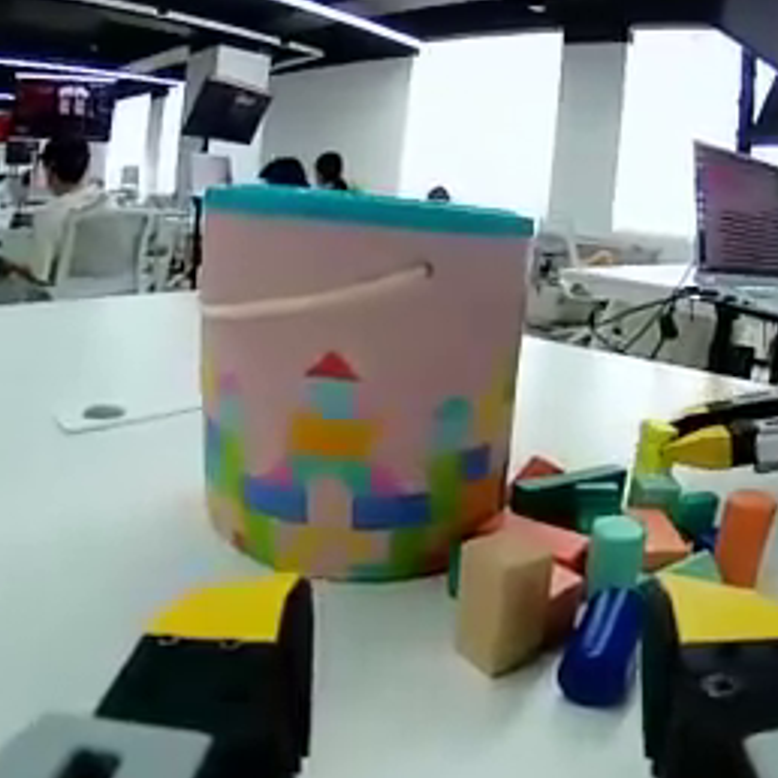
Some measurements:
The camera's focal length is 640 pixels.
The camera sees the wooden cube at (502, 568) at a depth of 24.5 cm.
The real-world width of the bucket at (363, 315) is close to 17.1 cm.
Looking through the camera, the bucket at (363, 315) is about 29.4 cm away.
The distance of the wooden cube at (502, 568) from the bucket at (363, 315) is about 13.0 cm.
